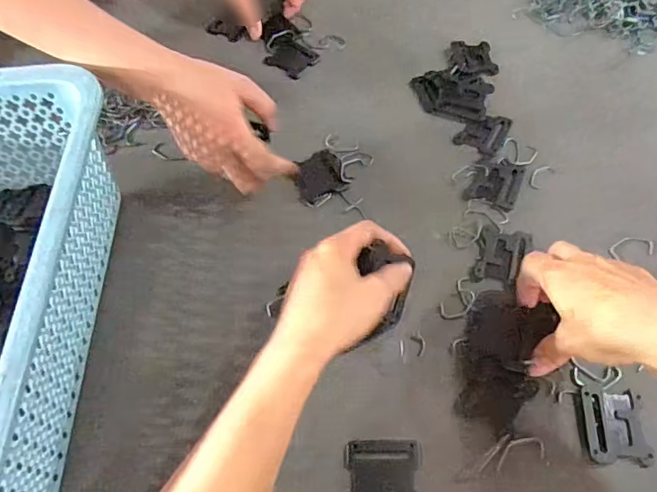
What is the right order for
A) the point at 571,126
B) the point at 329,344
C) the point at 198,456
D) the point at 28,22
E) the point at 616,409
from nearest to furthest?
the point at 198,456 → the point at 329,344 → the point at 616,409 → the point at 28,22 → the point at 571,126

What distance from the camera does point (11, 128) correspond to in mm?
429

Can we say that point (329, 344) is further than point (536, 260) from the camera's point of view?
No

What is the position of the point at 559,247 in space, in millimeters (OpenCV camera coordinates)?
(170, 1, 360)

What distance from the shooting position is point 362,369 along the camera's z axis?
1.220 feet

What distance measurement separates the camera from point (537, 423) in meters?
0.34

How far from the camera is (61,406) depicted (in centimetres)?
34.7

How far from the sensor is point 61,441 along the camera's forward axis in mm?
347

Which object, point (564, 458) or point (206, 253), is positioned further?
point (206, 253)

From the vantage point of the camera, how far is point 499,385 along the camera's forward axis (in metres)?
0.35

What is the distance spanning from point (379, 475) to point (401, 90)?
0.37 metres

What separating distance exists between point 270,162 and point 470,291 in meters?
0.19

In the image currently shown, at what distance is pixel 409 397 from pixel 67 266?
0.26 metres

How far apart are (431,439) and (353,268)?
0.436 ft

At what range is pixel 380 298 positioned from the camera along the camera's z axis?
323mm

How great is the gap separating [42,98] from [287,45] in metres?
0.27

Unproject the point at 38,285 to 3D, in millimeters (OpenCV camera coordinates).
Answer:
(-167, 23, 301)

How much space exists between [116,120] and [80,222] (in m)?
0.19

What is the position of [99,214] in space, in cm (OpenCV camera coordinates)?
(-18.4, -2.5, 41.8)

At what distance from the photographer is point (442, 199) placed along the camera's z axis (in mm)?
446

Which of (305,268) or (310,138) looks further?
(310,138)

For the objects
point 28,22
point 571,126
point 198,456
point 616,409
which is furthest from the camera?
point 571,126

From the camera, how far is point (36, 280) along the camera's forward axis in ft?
0.99
